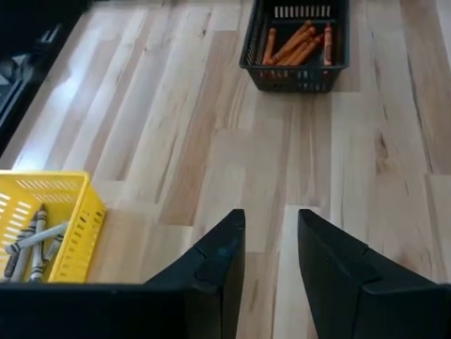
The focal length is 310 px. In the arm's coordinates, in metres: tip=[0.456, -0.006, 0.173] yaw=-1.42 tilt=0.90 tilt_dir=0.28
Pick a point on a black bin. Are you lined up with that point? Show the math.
Black bin: pixel (293, 76)
Where the gripper would land if lowered straight down: (292, 300)
Gap right in the picture ≈ 0.020 m
Gap up in the picture ≈ 0.219 m
Picture right, in the arm's axes = (cos(yaw), sin(yaw)) = (cos(-1.42), sin(-1.42)) = (0.150, -0.989)
Picture up, in the arm's axes = (-sin(yaw), cos(yaw)) = (0.989, 0.150)
Move = gap right × picture right + gap up × picture up = 0.020 × (0.150, -0.989) + 0.219 × (0.989, 0.150) = (0.220, 0.013) m
New position = tip + move = (0.456, -0.006) + (0.220, 0.013) = (0.676, 0.007) m
Distance to move = √(0.220² + 0.013²) = 0.220 m
Lined up (within 0.02 m)? 0.220 ≥ 0.02, so no
